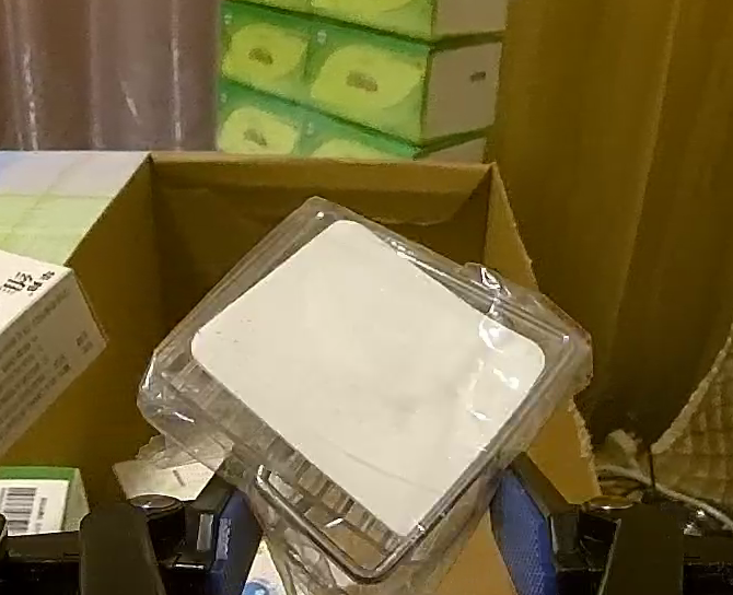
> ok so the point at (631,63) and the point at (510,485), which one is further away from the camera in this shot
the point at (631,63)
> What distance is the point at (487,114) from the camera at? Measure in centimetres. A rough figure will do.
approximately 67 cm
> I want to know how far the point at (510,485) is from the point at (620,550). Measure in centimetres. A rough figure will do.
approximately 4 cm
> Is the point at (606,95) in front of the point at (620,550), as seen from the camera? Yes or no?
no
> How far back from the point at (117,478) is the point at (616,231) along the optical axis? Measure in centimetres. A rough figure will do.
approximately 51 cm
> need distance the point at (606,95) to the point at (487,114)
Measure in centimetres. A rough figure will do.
approximately 23 cm
